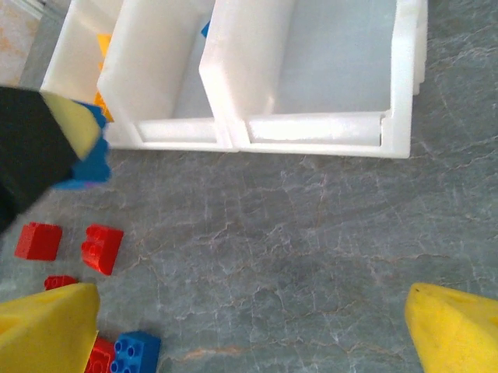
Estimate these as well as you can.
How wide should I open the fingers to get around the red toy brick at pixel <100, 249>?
Maybe 35 millimeters.
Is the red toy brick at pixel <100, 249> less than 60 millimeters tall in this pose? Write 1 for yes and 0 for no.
1
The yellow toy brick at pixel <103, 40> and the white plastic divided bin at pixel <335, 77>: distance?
Roughly 235 millimeters.
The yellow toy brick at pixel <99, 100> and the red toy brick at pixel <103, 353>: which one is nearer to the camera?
The red toy brick is nearer.
